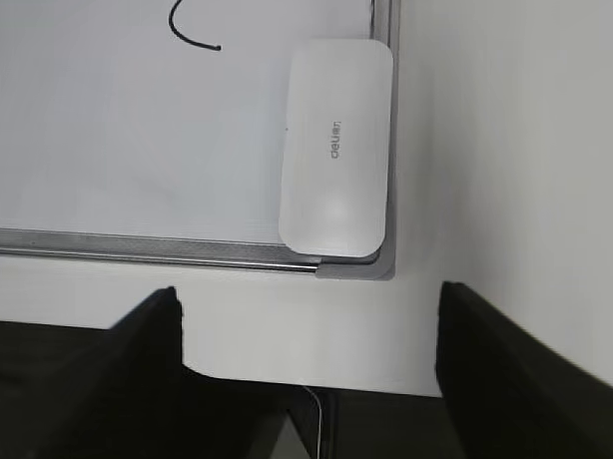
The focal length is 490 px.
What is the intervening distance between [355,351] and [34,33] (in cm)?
31.1

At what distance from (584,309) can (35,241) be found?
0.349 metres

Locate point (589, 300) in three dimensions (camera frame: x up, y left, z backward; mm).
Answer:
(-43, -170, -297)

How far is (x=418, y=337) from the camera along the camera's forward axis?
305 mm

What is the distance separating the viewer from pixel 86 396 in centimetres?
7.6

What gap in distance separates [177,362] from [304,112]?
0.199 meters

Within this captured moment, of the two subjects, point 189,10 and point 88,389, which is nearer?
point 88,389

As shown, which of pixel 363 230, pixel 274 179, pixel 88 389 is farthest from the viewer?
pixel 274 179

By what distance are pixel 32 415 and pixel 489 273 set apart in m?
0.279

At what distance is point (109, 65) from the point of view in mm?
337

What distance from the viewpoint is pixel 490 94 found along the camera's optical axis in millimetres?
316

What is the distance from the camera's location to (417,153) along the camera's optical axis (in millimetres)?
317

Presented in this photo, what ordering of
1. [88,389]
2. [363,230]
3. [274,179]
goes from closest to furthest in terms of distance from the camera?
[88,389] < [363,230] < [274,179]

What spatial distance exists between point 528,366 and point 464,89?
0.888 feet

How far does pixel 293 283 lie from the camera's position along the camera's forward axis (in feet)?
1.036

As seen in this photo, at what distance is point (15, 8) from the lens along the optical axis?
0.350 metres

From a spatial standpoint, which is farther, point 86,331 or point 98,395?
point 86,331

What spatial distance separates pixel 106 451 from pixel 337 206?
0.209 meters

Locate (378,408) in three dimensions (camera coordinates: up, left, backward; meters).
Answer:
(-0.332, -0.135, -0.923)

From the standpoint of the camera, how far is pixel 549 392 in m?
0.075

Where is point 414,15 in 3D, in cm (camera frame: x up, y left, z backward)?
(14.4, -7.3, -32.7)

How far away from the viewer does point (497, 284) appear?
0.995ft

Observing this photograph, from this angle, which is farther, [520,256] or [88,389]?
[520,256]
